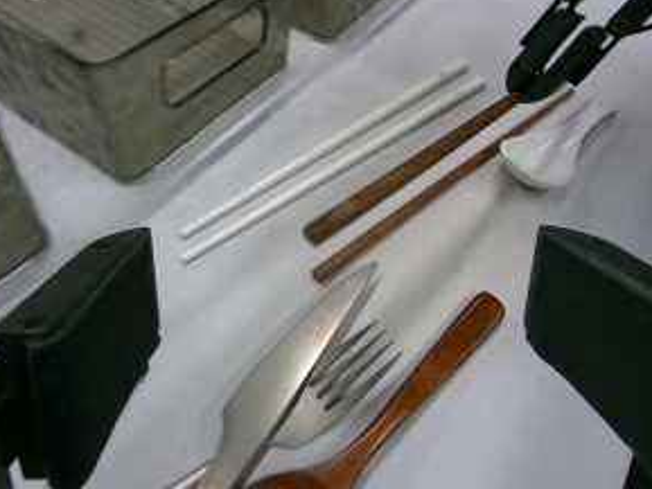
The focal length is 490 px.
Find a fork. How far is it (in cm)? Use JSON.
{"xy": [332, 393], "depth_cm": 20.2}
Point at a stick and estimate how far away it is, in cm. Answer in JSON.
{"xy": [398, 217], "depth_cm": 26.6}
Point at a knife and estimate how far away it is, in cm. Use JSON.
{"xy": [267, 395], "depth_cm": 19.4}
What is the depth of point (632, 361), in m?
0.07
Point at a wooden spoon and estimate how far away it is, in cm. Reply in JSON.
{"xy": [362, 449], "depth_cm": 18.5}
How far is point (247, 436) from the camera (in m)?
0.19
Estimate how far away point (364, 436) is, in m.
0.19
